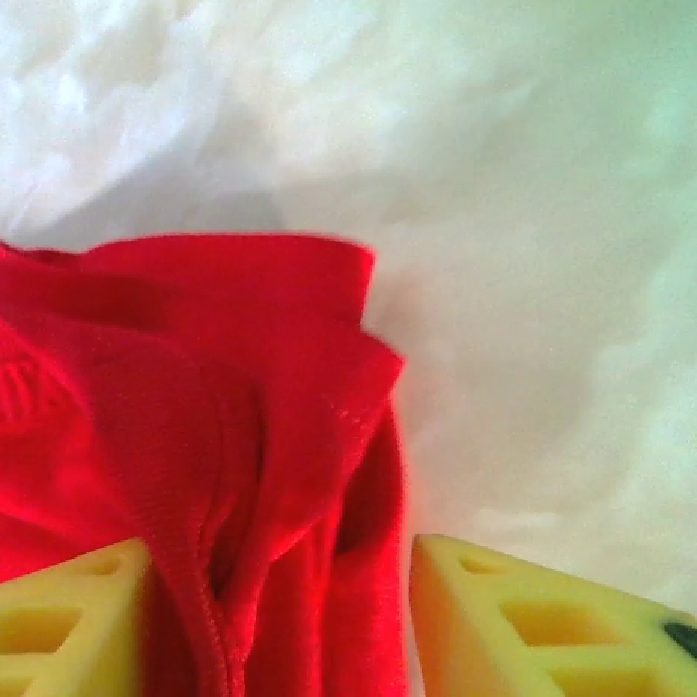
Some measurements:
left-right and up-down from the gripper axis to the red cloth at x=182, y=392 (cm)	left 1.9, then up 2.0
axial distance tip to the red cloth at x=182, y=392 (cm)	2.0
